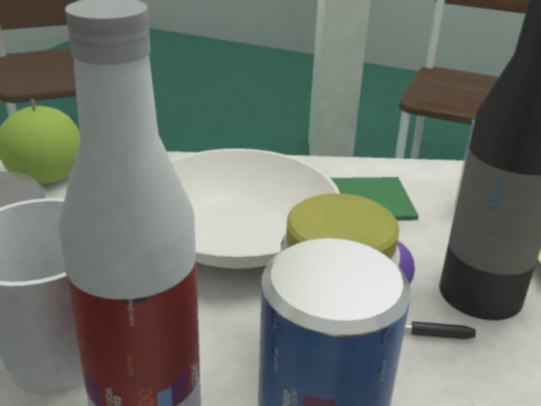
**Question:** depth from camera for the cup seen at <36, 304>
**Answer:** 32.6 cm

**Question:** What's the z-distance of point <145, 210> from the camera?
**Answer:** 26.2 cm

**Question:** which of the bottle seen at <127, 222> and the plug seen at <441, 330> does the camera see from farther away
**Answer:** the plug

**Question:** How far is the plug seen at <441, 330> located from the bowl seen at <245, 202>?
**Answer:** 20.9 cm

**Question:** What distance separates the bowl seen at <245, 202> from the camera?
**Answer:** 55.7 cm

**Question:** What's the depth to point <303, 206>?
**Answer:** 37.4 cm

